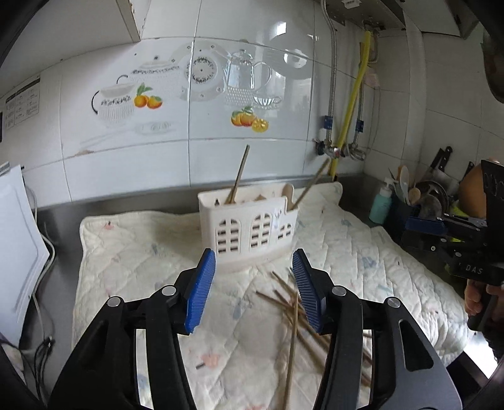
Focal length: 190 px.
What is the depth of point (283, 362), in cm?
19.6
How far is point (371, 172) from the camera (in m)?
0.661
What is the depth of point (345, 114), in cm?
54.9
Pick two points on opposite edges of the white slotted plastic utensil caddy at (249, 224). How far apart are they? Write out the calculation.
Actual size ≈ 15.2 cm
Edges: (245, 186), (254, 263)
Size in pixels = √((254 − 245)² + (263 − 186)²) = 78 px
